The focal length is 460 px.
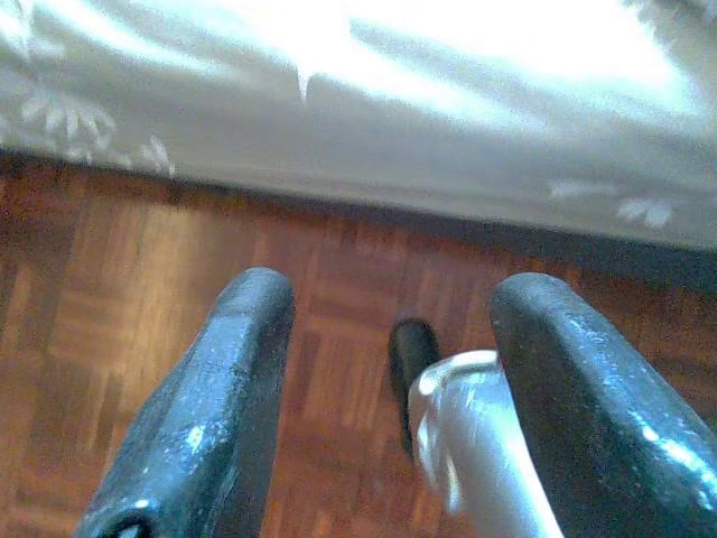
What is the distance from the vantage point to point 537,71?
25.5 centimetres

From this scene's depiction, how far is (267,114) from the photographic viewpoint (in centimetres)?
31.4

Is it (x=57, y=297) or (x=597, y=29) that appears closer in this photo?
(x=597, y=29)

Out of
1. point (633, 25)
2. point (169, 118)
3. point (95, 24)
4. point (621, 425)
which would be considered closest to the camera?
point (621, 425)

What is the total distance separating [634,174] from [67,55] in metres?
0.382

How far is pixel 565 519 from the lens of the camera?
7.2cm

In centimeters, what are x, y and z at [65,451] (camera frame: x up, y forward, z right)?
(-27.9, 68.6, -44.6)

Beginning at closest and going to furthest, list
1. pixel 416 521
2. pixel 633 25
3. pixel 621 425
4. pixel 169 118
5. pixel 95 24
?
pixel 621 425 < pixel 633 25 < pixel 95 24 < pixel 169 118 < pixel 416 521

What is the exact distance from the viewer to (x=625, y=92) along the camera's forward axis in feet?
0.824

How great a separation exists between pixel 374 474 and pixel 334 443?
75mm

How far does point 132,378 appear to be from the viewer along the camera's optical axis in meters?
0.684

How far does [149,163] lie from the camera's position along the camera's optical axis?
43.6cm

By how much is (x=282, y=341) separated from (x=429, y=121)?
22.9cm

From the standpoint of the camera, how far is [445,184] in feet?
1.161

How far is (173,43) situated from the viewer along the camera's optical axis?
11.20 inches

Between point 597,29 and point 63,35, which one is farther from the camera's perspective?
point 63,35

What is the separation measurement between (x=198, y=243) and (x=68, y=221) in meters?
0.209

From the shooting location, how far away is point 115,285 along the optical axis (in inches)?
27.28

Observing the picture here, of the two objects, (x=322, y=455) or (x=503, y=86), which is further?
(x=322, y=455)

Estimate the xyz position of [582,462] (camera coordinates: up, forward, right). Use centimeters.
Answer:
(-2.9, 6.6, 3.3)

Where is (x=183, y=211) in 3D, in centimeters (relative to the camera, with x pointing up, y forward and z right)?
(8.6, 69.3, -26.9)

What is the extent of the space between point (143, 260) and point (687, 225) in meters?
0.677

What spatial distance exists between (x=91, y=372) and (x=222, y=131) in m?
0.527
